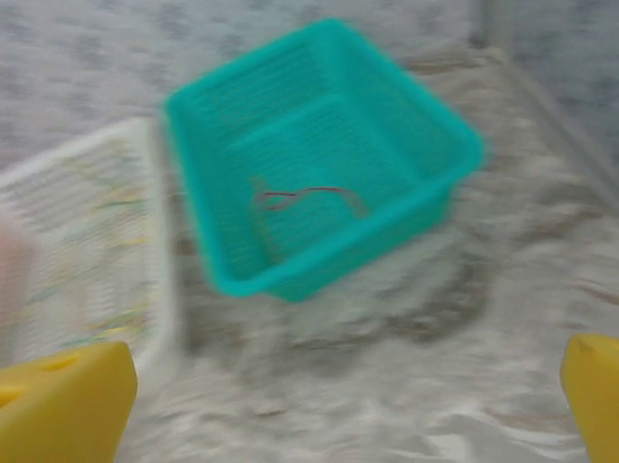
<question>From this photo, how wide is the teal basket at pixel (317, 158)?</question>
<answer>0.262m.</answer>
<question>Can you tell how far the white basket at pixel (77, 259) is from the camera?</question>
<answer>0.553m.</answer>
